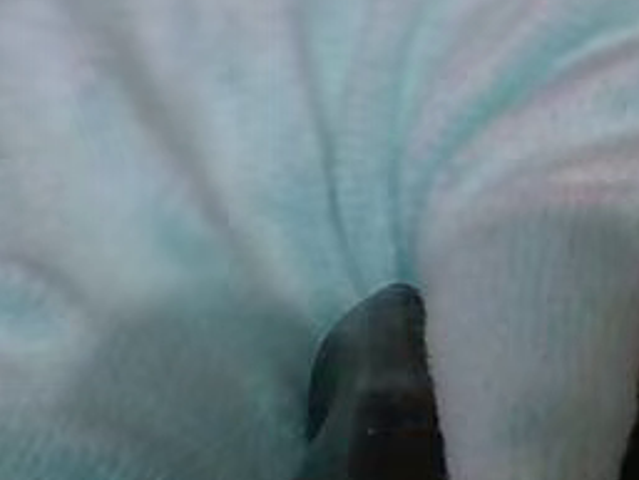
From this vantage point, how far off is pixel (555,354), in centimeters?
6.3 cm
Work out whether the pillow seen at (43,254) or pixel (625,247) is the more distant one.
the pillow seen at (43,254)
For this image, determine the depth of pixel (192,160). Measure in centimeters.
11.1 cm
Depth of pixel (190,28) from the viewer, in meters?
0.122 m
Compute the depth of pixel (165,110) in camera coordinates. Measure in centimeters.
11.5 cm
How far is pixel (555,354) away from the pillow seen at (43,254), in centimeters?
5.6 cm
